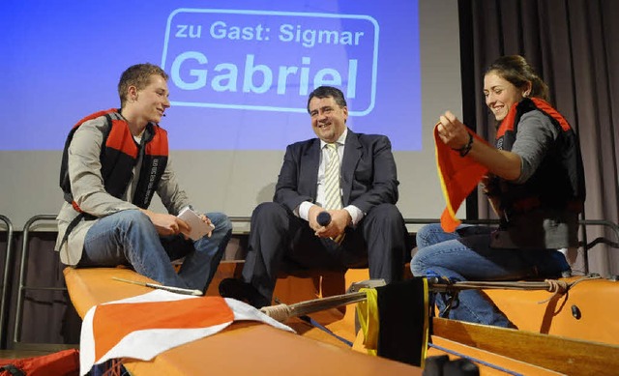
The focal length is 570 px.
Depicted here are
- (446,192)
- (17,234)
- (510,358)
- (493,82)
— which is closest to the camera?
(510,358)

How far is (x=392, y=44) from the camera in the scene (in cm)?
327

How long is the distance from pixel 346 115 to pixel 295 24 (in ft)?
3.18

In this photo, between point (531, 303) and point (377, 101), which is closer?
point (531, 303)

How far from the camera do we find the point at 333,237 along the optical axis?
2.13 m

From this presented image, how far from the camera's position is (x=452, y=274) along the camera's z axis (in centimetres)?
172

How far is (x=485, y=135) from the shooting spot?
336 centimetres

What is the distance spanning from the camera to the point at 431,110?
3.17 metres

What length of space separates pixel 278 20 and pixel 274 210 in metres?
1.56

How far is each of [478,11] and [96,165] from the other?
2536 millimetres

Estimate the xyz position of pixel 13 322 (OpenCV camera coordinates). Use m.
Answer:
(-1.54, 0.70, 2.98)

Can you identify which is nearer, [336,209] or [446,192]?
[446,192]

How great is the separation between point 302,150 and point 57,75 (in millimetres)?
1541

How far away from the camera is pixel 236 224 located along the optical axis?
3.07 m

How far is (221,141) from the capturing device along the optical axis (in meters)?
3.06

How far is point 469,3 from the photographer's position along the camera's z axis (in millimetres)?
3574

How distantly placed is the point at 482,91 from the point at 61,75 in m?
2.39

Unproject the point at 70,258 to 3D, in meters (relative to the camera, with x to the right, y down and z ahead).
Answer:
(-0.78, 0.23, 1.88)

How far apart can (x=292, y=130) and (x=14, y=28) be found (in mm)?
1669

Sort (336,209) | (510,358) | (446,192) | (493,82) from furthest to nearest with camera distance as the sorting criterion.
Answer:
(336,209) → (493,82) → (446,192) → (510,358)

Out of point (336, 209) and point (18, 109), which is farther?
point (18, 109)

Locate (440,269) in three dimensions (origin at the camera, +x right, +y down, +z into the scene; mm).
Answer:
(398, 247, 1738)

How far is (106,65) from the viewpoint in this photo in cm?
312
